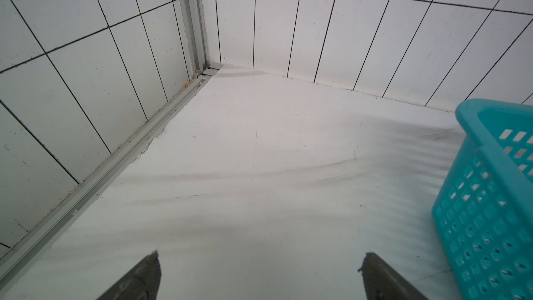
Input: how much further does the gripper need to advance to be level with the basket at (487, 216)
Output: Roughly 0.042 meters.
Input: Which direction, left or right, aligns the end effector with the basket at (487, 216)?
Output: Right.
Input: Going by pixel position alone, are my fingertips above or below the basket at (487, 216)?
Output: Below.
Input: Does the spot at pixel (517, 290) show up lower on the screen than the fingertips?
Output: Yes.
